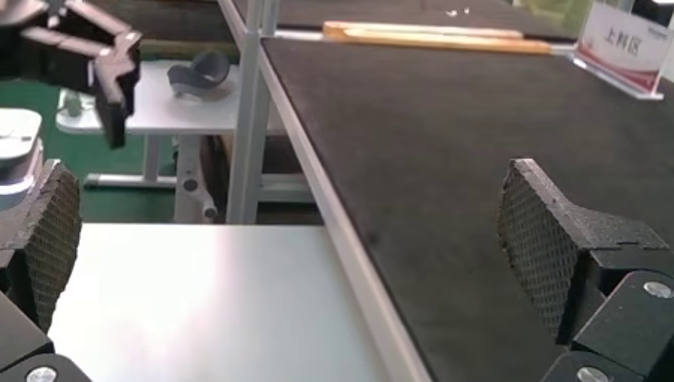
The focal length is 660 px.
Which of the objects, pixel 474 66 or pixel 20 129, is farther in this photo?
pixel 20 129

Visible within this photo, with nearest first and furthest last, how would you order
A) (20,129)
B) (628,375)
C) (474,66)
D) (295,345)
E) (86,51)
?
1. (628,375)
2. (86,51)
3. (295,345)
4. (474,66)
5. (20,129)

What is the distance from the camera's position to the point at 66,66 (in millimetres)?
288

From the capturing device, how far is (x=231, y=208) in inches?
50.67

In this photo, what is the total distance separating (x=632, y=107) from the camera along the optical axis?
0.984 m

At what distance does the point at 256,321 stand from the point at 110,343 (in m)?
0.178

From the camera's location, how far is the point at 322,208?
706 millimetres

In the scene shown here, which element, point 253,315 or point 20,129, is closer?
point 253,315

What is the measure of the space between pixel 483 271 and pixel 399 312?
9.6cm

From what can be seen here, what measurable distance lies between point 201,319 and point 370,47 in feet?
1.848

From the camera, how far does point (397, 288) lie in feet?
1.776

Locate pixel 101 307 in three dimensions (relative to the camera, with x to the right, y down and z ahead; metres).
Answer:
(-0.295, 0.146, 0.794)

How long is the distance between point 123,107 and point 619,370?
0.221 metres

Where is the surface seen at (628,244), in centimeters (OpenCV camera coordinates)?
(5.0, 0.9, 12.4)

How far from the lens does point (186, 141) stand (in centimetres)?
152.4

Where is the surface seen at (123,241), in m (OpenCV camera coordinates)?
(-0.307, 0.073, 0.911)

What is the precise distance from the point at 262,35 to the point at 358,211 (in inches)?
22.84

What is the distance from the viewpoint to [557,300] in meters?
0.132

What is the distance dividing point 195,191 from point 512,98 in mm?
811

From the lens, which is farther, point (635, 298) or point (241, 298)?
point (241, 298)

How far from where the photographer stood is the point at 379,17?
1.339 m

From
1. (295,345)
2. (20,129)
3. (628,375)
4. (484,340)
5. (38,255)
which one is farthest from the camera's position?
(20,129)

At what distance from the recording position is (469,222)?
648 millimetres
